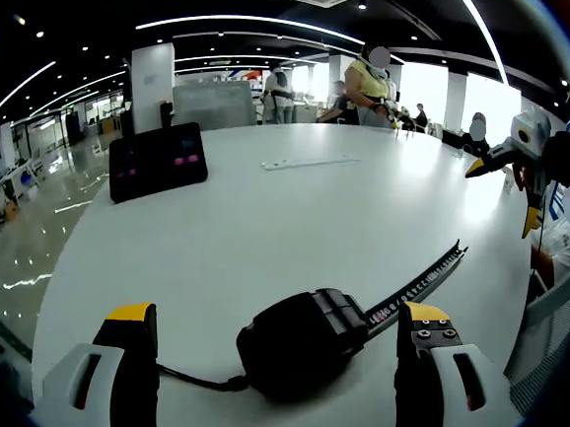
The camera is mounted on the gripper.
* **estimated depth of the spot at (422, 83):** 395.0 centimetres
* **the spot at (392, 279) → the spot at (218, 151) length:** 61.6 centimetres
* **the spot at (464, 212) z distance from camera:** 37.2 centimetres
* **camera-nearest of the spot at (218, 151) and the spot at (283, 94):** the spot at (218, 151)
* **camera proximity the spot at (217, 77) vs the spot at (351, 232):** the spot at (351, 232)
